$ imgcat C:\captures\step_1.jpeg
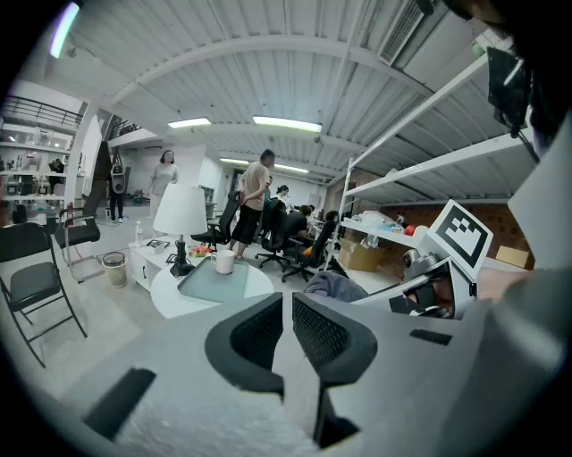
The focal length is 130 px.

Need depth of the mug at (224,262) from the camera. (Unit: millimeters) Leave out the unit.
551
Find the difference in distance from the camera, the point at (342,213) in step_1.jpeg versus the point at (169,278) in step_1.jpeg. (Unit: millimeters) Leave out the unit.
1456
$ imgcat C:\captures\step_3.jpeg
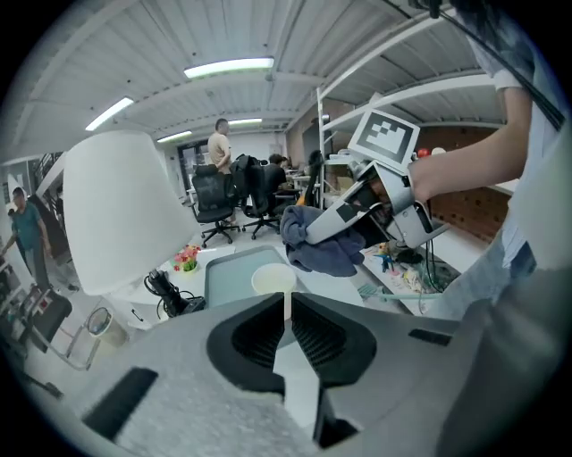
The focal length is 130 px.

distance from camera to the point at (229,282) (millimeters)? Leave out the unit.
349
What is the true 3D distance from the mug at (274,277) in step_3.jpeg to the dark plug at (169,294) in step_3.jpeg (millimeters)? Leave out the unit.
212
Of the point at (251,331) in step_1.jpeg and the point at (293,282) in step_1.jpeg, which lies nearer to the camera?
point at (251,331) in step_1.jpeg
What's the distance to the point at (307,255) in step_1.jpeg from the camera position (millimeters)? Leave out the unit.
1792
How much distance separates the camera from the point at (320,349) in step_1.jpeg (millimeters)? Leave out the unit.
68
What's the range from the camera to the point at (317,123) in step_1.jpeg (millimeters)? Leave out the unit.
1819
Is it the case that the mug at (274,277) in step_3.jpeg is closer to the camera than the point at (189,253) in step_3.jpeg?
yes
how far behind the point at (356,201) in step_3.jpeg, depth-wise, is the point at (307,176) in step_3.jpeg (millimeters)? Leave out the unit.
2701
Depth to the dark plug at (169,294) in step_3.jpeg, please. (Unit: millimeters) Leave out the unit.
196
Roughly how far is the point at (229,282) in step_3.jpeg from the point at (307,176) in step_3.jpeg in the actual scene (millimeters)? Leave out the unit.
2881
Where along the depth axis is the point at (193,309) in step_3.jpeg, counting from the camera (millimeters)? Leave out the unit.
219
